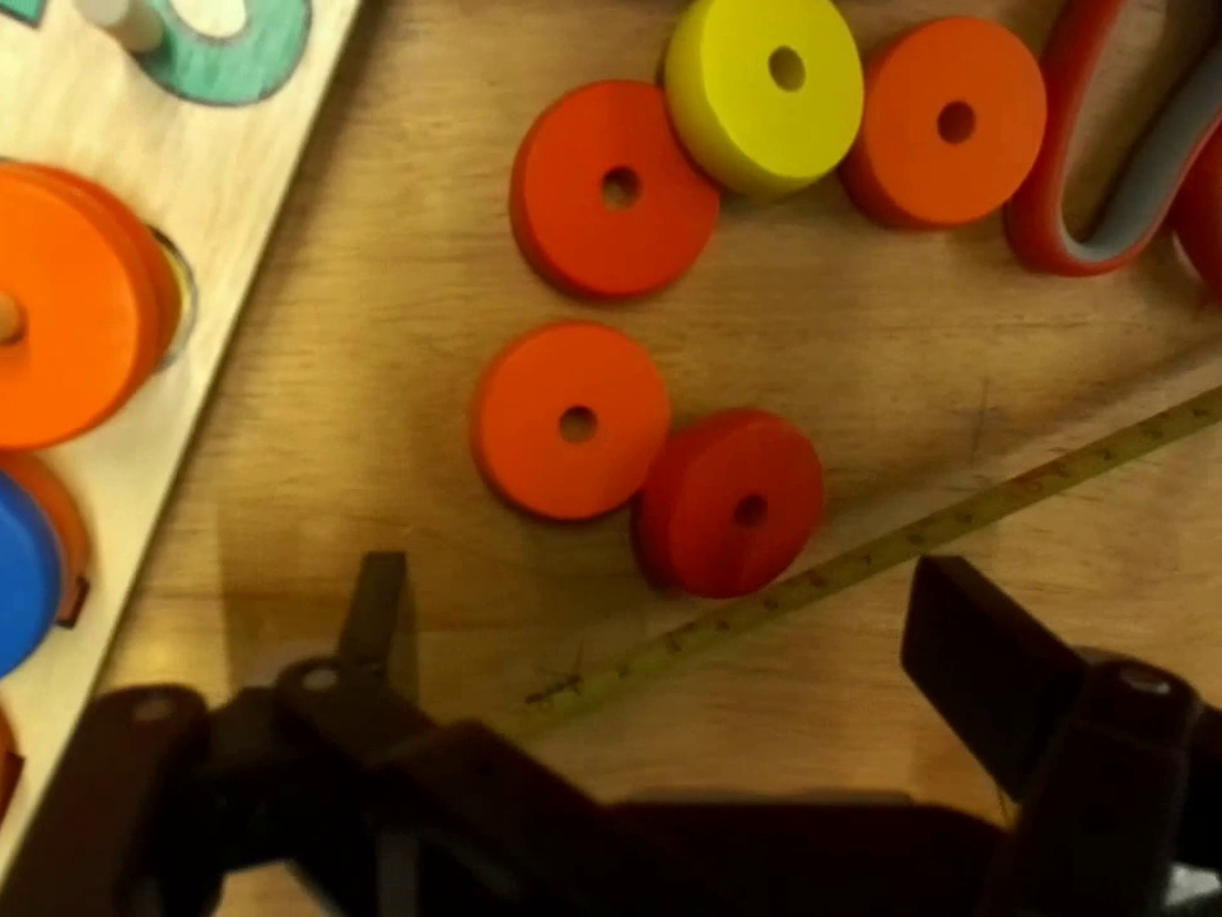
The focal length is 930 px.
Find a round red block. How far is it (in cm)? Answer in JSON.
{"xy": [719, 549], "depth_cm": 17.1}
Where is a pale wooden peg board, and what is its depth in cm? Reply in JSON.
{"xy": [145, 432], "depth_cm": 14.7}
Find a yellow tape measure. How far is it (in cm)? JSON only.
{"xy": [1029, 484], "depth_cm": 18.4}
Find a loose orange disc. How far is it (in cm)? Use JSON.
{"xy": [941, 172], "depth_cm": 16.8}
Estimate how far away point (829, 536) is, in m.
0.191
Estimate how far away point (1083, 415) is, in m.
0.194
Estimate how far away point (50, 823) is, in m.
0.089
